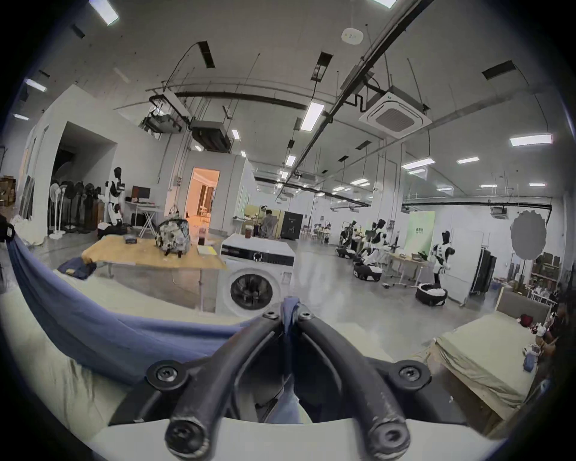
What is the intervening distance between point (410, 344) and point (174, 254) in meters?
2.567

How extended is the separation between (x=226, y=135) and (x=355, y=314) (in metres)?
6.134

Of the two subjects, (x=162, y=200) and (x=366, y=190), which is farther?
(x=366, y=190)

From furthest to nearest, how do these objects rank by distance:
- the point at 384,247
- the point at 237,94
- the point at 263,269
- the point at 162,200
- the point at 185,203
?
the point at 185,203 > the point at 162,200 > the point at 384,247 > the point at 237,94 > the point at 263,269

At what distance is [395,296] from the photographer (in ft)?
9.708

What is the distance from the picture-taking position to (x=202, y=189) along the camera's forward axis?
5984mm

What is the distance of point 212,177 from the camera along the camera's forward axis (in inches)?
234.04

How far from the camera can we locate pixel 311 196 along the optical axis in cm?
792.7

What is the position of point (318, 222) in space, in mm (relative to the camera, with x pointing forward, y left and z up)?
(7843, -1419, 384)

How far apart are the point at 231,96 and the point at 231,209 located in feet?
12.661

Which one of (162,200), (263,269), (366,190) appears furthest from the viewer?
(366,190)

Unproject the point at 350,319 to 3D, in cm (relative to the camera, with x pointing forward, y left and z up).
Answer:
(201.0, -84.6, -119.8)

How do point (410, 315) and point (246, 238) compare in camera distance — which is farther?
point (410, 315)

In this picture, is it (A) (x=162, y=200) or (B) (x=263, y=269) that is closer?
(B) (x=263, y=269)

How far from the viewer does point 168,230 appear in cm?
101.2

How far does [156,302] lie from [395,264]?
20.510ft

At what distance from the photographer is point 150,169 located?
14.183 feet

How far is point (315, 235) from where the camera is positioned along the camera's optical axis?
25.795 ft

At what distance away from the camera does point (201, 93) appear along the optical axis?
111.81 inches

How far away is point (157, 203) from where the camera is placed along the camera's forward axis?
15.538ft

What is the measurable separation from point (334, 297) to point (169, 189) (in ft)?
19.660

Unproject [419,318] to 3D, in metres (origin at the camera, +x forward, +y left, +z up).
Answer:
(1.995, -2.144, -1.437)

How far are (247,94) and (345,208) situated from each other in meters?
6.470
